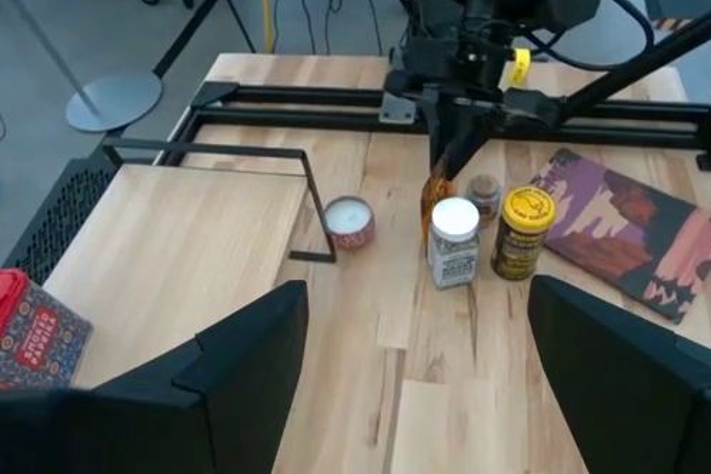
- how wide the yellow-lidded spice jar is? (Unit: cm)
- Approx. 4.4 cm.
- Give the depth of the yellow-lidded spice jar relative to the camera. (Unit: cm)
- Approx. 43.7 cm.
